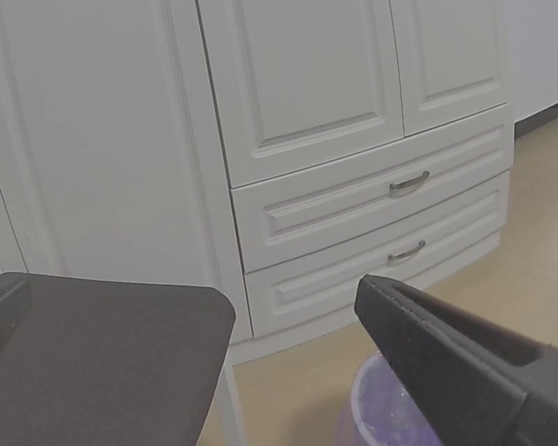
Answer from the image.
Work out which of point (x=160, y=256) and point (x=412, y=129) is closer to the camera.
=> point (x=160, y=256)
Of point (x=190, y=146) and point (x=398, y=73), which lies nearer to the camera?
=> point (x=190, y=146)
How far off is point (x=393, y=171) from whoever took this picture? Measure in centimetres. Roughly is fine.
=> 79
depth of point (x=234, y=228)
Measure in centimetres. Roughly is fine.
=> 70
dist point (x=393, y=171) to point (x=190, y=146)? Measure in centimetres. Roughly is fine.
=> 44
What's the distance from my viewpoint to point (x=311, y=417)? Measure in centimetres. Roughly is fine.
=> 73
